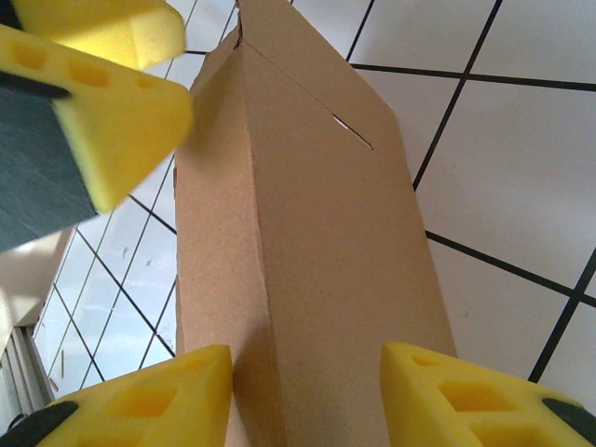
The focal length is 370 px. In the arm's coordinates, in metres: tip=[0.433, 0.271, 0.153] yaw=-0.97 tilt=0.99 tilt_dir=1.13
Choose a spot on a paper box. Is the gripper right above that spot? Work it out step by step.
Paper box: at (306, 260)
Going straight down, the gripper lands at: (305, 363)
Gap right in the image ≈ -0.003 m
Gap up in the image ≈ 0.029 m
Image right, in the arm's axes = (cos(yaw), sin(yaw)) = (cos(-0.97), sin(-0.97)) = (0.565, -0.825)
Image up, in the arm's axes = (-sin(yaw), cos(yaw)) = (0.825, 0.565)
Move = gap right · image right + gap up · image up = -0.003 · (0.565, -0.825) + 0.029 · (0.825, 0.565) = (0.022, 0.019) m
Goal = tip + move = (0.433, 0.271) + (0.022, 0.019) = (0.455, 0.290) m
Distance to move = √(0.022² + 0.019²) = 0.029 m
Lined up (within 0.02 m)? 0.029 ≥ 0.02, so no
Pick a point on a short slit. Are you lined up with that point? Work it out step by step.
Short slit: at (341, 122)
Going straight down, the gripper lands at: (305, 363)
Gap right in the image ≈ -0.011 m, after correcting for the viewing angle (in raw pixels, the point is right of the landing spot)
Gap up in the image ≈ 0.103 m
Image right, in the arm's axes = (cos(yaw), sin(yaw)) = (cos(-0.97), sin(-0.97)) = (0.565, -0.825)
Image up, in the arm's axes = (-sin(yaw), cos(yaw)) = (0.825, 0.565)
Move = gap right · image right + gap up · image up = -0.011 · (0.565, -0.825) + 0.103 · (0.825, 0.565) = (0.079, 0.067) m
Goal = tip + move = (0.433, 0.271) + (0.079, 0.067) = (0.512, 0.338) m
Distance to move = √(0.079² + 0.067²) = 0.104 m
Lined up (within 0.02 m)? 0.104 ≥ 0.02, so no
